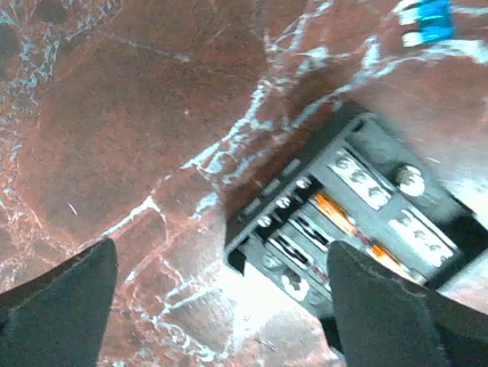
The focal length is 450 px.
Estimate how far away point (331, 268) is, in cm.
14.5
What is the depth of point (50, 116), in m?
0.205
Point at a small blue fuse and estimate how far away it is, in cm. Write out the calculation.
Pixel: (430, 14)
Edges: (402, 24), (449, 15)
Apparent span = sqrt((449 - 402)**2 + (24 - 15)**2) = 48 px
True span ~ 1.9 cm
Distance from the camera = focal length * true span / apparent span = 450 * 1.9 / 48 = 17.8 cm
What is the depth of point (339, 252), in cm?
13.5
